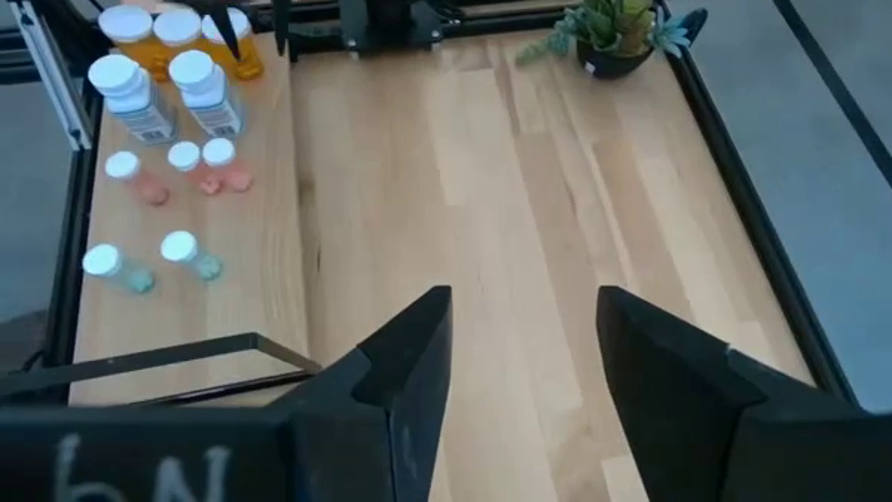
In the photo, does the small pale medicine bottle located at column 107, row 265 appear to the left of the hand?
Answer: yes
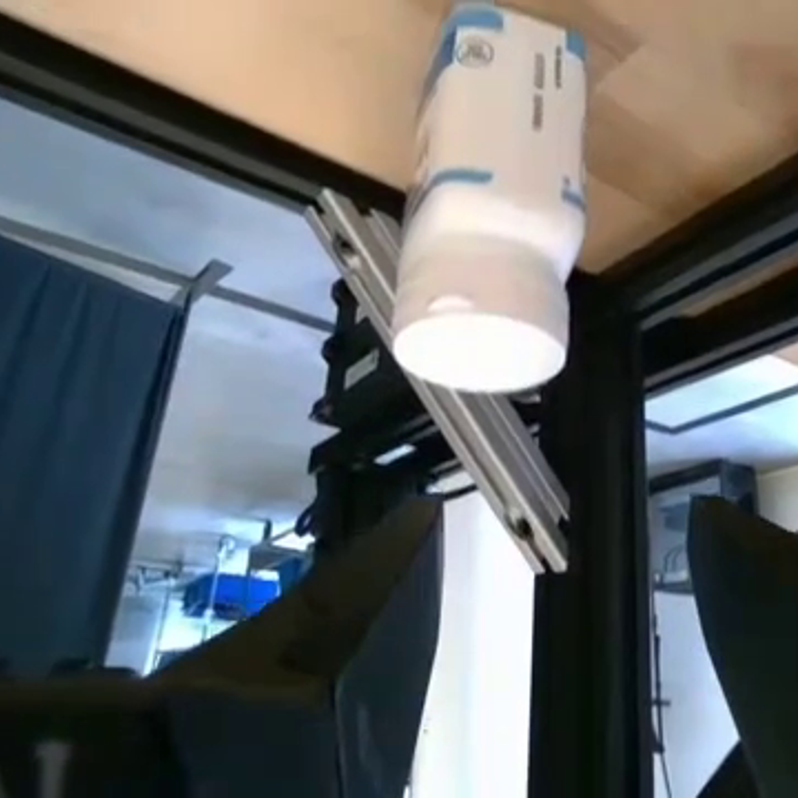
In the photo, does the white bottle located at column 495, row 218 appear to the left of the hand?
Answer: yes
